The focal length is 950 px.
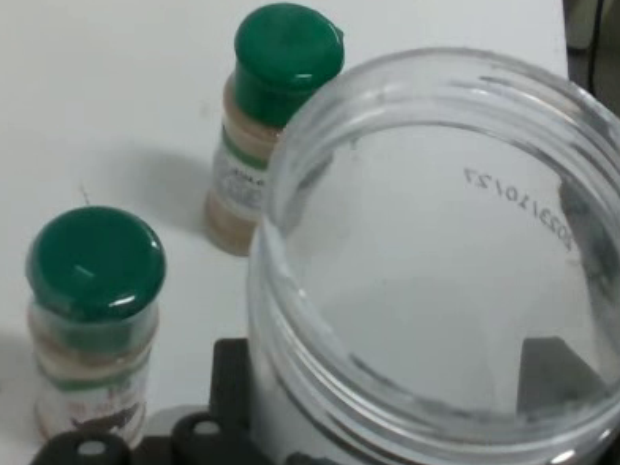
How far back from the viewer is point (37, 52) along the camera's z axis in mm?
417

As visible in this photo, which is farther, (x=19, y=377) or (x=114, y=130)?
(x=114, y=130)

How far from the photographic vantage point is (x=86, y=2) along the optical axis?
17.30 inches

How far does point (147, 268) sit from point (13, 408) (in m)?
0.11

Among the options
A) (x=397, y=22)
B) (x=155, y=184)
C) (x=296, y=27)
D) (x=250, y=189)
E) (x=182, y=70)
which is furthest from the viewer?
(x=397, y=22)

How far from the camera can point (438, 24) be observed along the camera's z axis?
47.3cm

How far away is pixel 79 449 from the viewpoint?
13.6 centimetres

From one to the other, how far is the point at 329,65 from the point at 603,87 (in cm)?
104.0

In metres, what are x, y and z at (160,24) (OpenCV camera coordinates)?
(-0.069, -0.095, 0.440)

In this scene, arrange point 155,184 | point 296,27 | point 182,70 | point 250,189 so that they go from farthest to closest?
point 182,70, point 155,184, point 250,189, point 296,27

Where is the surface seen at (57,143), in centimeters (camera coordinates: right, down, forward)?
(-10.4, -3.7, 39.2)

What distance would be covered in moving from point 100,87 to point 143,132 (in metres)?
0.03

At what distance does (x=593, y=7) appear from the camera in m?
1.25

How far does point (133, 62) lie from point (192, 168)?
0.06m

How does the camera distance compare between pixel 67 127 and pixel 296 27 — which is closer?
pixel 296 27

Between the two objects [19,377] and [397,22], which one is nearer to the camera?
[19,377]

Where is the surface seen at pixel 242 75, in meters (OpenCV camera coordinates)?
(-0.022, -0.050, 0.308)

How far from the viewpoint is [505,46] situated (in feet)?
1.55

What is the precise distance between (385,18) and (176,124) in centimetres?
12.4

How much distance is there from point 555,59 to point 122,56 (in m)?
0.20

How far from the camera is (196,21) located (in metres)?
0.45

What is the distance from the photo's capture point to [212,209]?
0.37m

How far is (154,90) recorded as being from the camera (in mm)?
418
